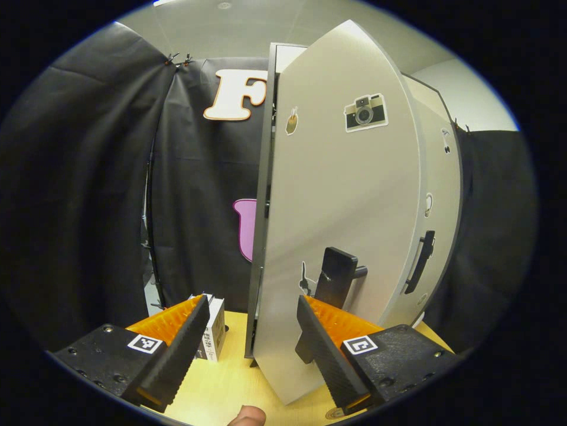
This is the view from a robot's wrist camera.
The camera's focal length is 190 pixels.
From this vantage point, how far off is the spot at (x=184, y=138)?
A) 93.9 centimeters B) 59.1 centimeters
B
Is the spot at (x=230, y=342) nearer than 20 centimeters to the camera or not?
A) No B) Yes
A
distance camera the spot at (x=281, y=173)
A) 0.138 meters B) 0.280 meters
B
